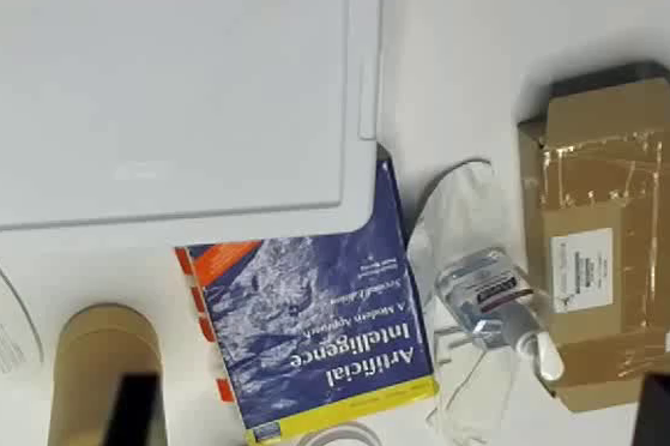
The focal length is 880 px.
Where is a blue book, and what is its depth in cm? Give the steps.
Location: (318, 311)
Edges: (209, 340), (412, 277)
Span in pixels = √((412 − 209)² + (340 − 277)²) = 213 px
Actual span ≈ 18.6 cm
Depth = focal length × actual span ÷ span in pixels = 880 × 18.6 ÷ 213 = 76.8 cm
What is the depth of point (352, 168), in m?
0.626
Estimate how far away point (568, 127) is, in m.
0.717
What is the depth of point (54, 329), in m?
0.792
